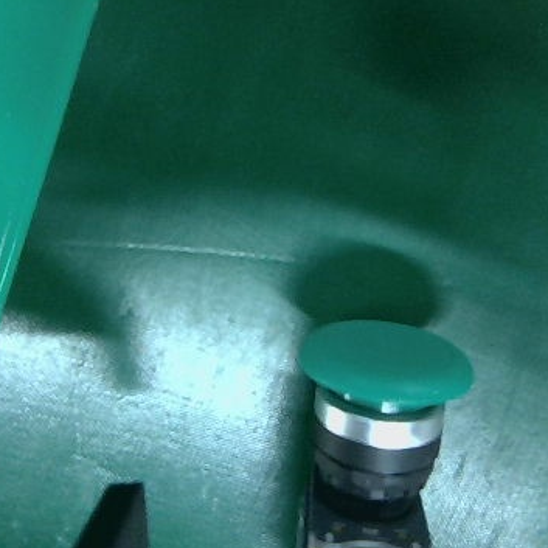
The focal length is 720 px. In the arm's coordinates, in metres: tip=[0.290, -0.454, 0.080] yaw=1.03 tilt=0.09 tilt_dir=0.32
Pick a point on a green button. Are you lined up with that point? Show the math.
Green button: pixel (385, 367)
Where the gripper would land: (360, 494)
Gap right in the image ≈ 0.005 m
Gap up in the image ≈ 0.028 m
Image right, in the arm's axes = (cos(yaw), sin(yaw)) = (cos(1.03), sin(1.03)) = (0.515, 0.857)
Image up, in the arm's axes = (-sin(yaw), cos(yaw)) = (-0.857, 0.515)
Move = gap right × image right + gap up × image up = 0.005 × (0.515, 0.857) + 0.028 × (-0.857, 0.515) = (-0.021, 0.019) m
Target = tip + move = (0.290, -0.454) + (-0.021, 0.019) = (0.269, -0.435) m
Distance to move = √((-0.021)² + 0.019²) = 0.028 m
Lined up (within 0.02 m)? 0.028 ≥ 0.02, so no
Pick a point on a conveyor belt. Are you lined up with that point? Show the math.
Conveyor belt: pixel (272, 95)
Where the gripper would land: (360, 494)
Gap right in the image ≈ -0.017 m
Gap up in the image ≈ 0.087 m
Image right, in the arm's axes = (cos(yaw), sin(yaw)) = (cos(1.03), sin(1.03)) = (0.515, 0.857)
Image up, in the arm's axes = (-sin(yaw), cos(yaw)) = (-0.857, 0.515)
Move = gap right × image right + gap up × image up = -0.017 × (0.515, 0.857) + 0.087 × (-0.857, 0.515) = (-0.083, 0.030) m
Target = tip + move = (0.290, -0.454) + (-0.083, 0.030) = (0.207, -0.424) m
Distance to move = √((-0.083)² + 0.030²) = 0.088 m
Lined up (within 0.02 m)? 0.088 ≥ 0.02, so no
